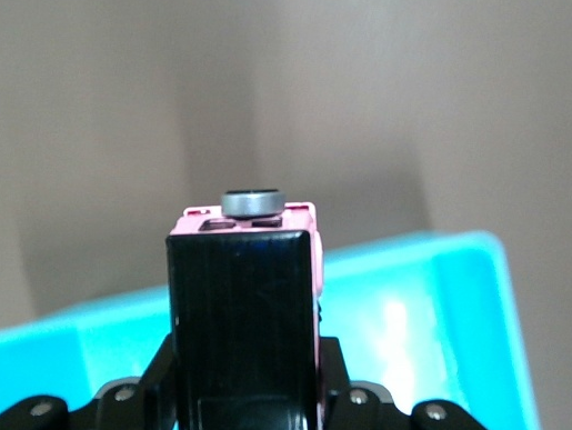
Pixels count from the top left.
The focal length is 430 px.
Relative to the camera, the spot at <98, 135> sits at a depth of 0.344 m.
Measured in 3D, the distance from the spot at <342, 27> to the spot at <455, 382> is 0.292 m.
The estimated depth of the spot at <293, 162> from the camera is 0.337 m.
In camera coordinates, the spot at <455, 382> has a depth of 0.342 m.
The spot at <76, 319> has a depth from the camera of 0.268 m.
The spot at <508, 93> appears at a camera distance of 0.324 m.
